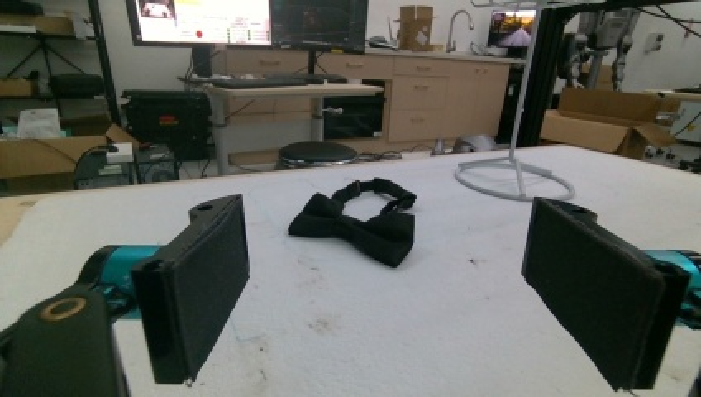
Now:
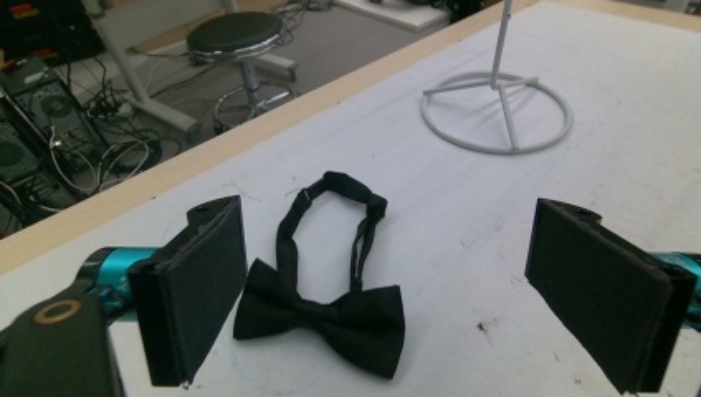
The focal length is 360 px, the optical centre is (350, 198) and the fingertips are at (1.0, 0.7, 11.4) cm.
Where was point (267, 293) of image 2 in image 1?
[318, 211]
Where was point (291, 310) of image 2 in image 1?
[334, 218]
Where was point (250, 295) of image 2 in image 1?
[304, 212]
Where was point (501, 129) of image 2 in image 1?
[515, 189]
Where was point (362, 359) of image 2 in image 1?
[377, 251]
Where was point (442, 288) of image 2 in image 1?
[447, 242]
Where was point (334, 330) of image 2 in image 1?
[361, 231]
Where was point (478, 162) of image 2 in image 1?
[492, 199]
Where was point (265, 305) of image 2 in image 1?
[314, 216]
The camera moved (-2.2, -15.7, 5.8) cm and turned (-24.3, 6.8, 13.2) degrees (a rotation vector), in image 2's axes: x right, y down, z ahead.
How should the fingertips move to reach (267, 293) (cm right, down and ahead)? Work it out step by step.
Same point in image 1: (318, 211)
Lens distortion: small
Corrected for the turn = (318, 211) rotated by (24.3, -6.8, -13.2) degrees = (255, 64)
Parallax in y = 64 − 293 = -229 px
Pixels from centre = 64 − 198 = -134 px
Depth = (focal length × move down − pixels from centre × move ahead) ÷ parallax = (360 × (-15.7) − (-134) × 5.8) ÷ (-229) = (-5652 − (-777.2)) ÷ (-229) = -4874.8 ÷ (-229) = 21.3 cm
Right of the camera = (x − centre x) × depth ÷ focal length = (267 − 350) × 21.3 ÷ 360 = -4.9 cm
Down from the camera = (y − centre y) × depth ÷ focal length = (293 − 198) × 21.3 ÷ 360 = 5.6 cm
From the fingertips = (right, down, depth) − fingertips = (-4.9, 5.6, 21.3) − (1.0, 0.7, 11.4) = (-5.9, 4.9, 9.9) cm
Between the fingers? no
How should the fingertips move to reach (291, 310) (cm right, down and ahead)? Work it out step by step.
Same point in image 1: (334, 218)
Lens distortion: small
Corrected for the turn = (334, 218) rotated by (24.3, -6.8, -13.2) degrees = (275, 68)
Parallax in y = 68 − 310 = -242 px
Pixels from centre = 68 − 198 = -130 px
Depth = (focal length × move down − pixels from centre × move ahead) ÷ parallax = (360 × (-15.7) − (-130) × 5.8) ÷ (-242) = (-5652 − (-754)) ÷ (-242) = -4898 ÷ (-242) = 20.2 cm
Right of the camera = (x − centre x) × depth ÷ focal length = (291 − 350) × 20.2 ÷ 360 = -3.3 cm
Down from the camera = (y − centre y) × depth ÷ focal length = (310 − 198) × 20.2 ÷ 360 = 6.3 cm
From the fingertips = (right, down, depth) − fingertips = (-3.3, 6.3, 20.2) − (1.0, 0.7, 11.4) = (-4.3, 5.6, 8.8) cm
Between the fingers? no
